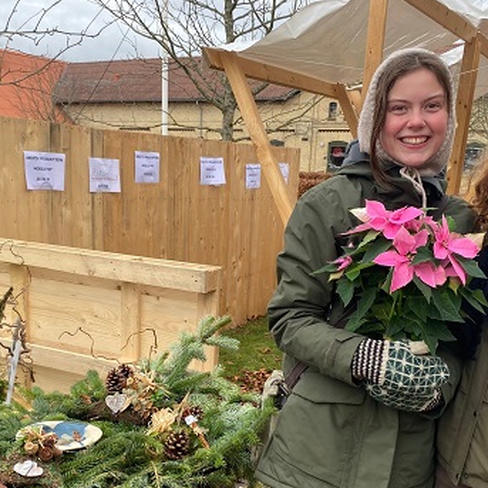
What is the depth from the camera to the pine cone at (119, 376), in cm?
233.4
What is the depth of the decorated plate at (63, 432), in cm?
210.5
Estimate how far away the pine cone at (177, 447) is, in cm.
201.8
